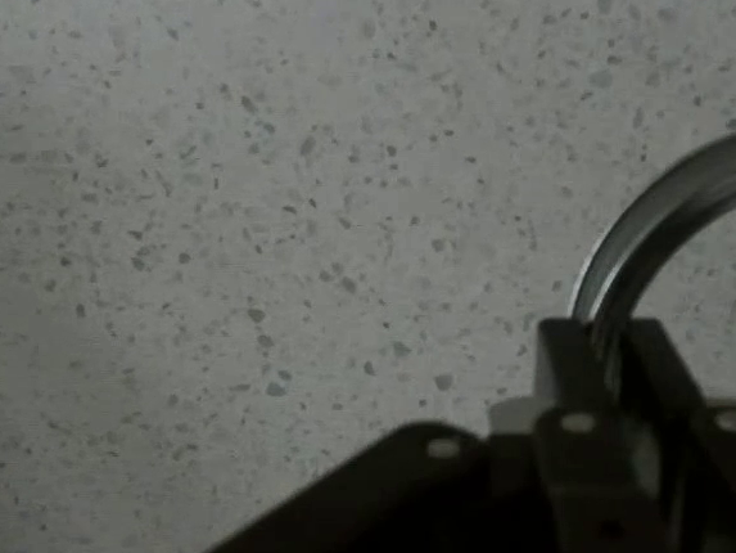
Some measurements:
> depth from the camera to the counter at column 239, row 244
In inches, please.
9in.
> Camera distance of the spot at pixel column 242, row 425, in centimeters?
25cm.
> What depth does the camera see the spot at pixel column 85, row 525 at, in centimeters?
26cm.
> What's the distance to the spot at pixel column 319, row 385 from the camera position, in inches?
10in.
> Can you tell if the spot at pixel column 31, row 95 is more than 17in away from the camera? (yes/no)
No.
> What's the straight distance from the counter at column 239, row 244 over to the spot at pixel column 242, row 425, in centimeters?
5cm.
